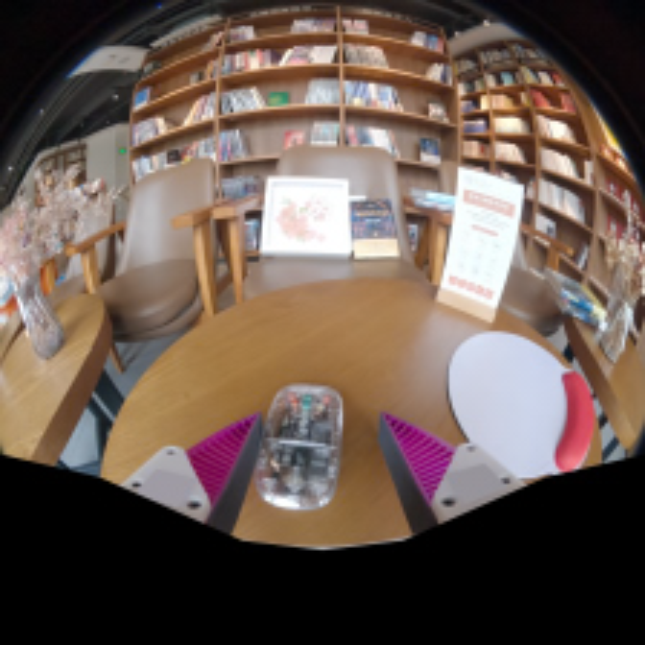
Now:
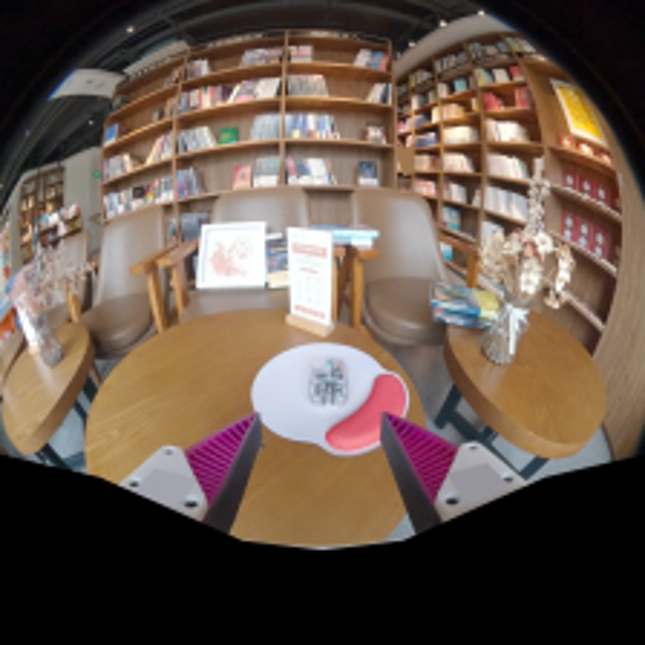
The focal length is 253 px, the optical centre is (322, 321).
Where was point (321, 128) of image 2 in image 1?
[383, 98]
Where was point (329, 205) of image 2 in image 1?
hidden
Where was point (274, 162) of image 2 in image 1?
[333, 128]
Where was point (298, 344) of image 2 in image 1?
[467, 331]
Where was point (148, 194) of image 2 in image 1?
[184, 158]
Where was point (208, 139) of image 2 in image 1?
[257, 101]
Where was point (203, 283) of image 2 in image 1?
[268, 246]
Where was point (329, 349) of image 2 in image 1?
[511, 341]
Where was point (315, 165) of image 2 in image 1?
[378, 135]
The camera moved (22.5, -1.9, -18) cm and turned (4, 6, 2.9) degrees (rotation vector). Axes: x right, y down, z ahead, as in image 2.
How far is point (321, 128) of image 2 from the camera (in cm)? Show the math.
Same point in image 1: (383, 98)
Lens distortion: too large to triangulate
Depth ≈ 148.7 cm
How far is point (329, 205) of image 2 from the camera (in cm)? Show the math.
Same point in image 1: hidden, so can't triangulate
Depth ≈ 207.0 cm
